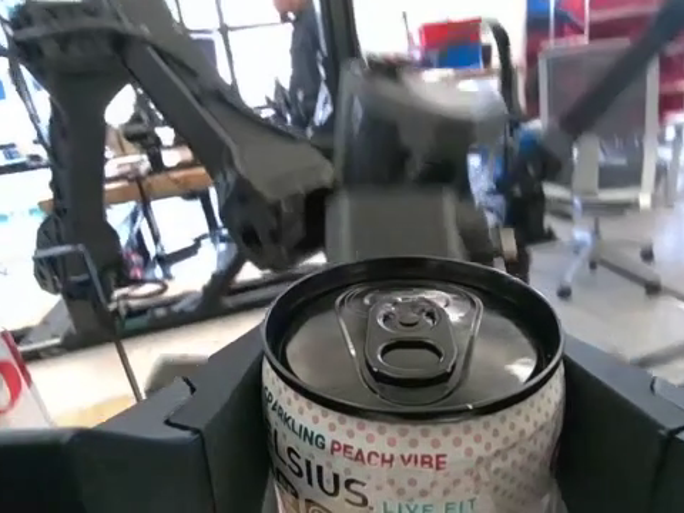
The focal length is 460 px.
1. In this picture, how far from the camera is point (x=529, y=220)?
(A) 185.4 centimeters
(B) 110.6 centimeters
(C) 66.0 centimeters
(C)
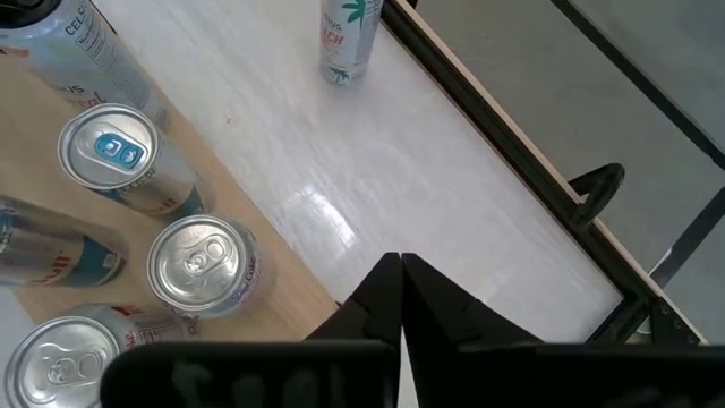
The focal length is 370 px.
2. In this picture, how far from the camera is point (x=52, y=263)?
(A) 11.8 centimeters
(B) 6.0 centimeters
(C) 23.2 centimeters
(C)
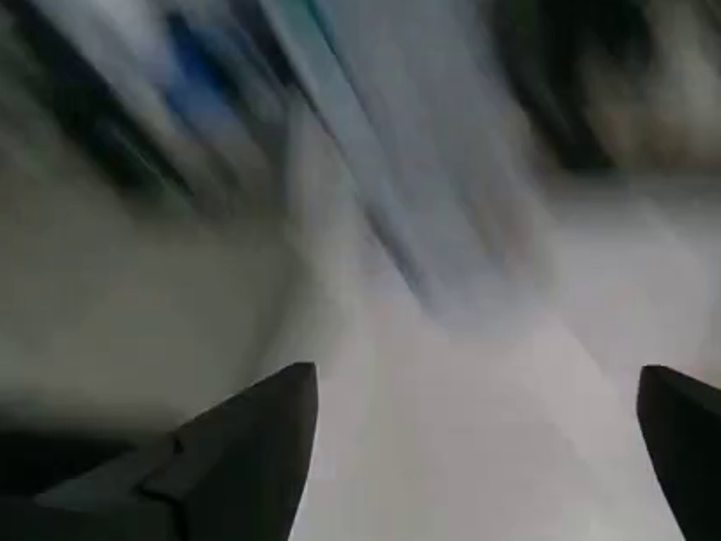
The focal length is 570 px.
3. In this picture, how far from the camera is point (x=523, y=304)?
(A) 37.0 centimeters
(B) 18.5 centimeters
(A)
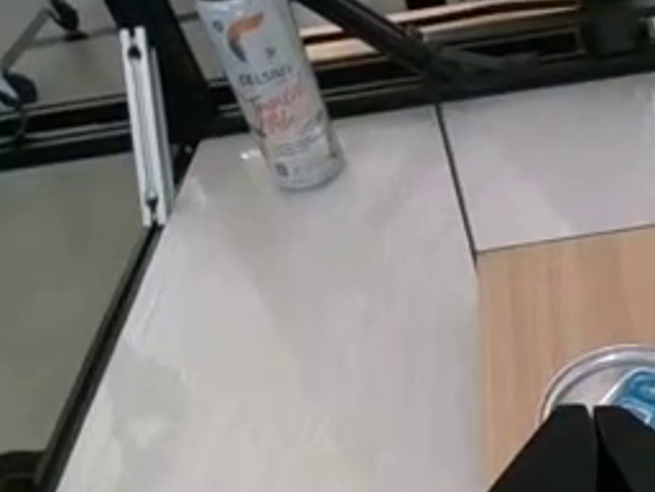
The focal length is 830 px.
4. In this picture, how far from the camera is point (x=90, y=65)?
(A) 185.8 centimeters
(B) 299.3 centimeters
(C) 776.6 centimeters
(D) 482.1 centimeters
(B)
